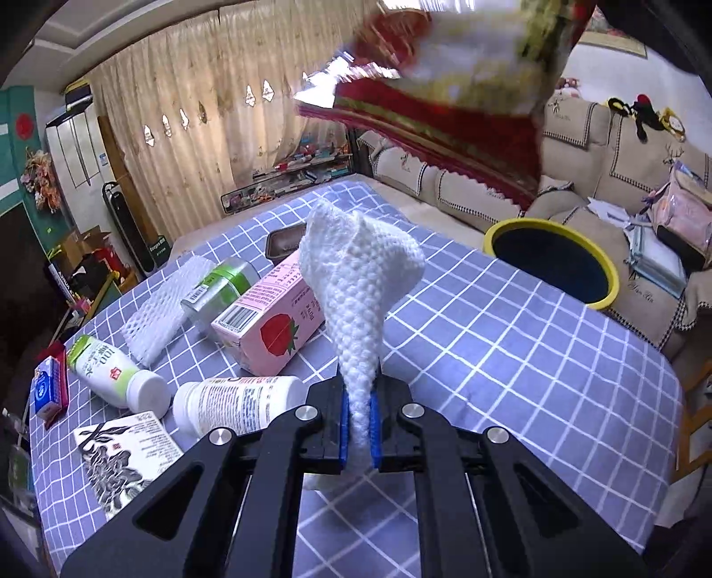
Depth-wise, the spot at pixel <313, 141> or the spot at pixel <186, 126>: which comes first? The spot at pixel <186, 126>.
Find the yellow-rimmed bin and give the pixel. <552, 262>
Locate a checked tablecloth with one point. <511, 355>
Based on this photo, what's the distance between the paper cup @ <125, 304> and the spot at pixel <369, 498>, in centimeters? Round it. Not in frame.
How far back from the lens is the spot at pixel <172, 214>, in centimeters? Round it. 216 centimetres.
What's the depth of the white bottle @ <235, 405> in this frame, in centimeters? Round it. 11 centimetres.
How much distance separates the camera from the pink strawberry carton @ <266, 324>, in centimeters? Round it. 17 centimetres.
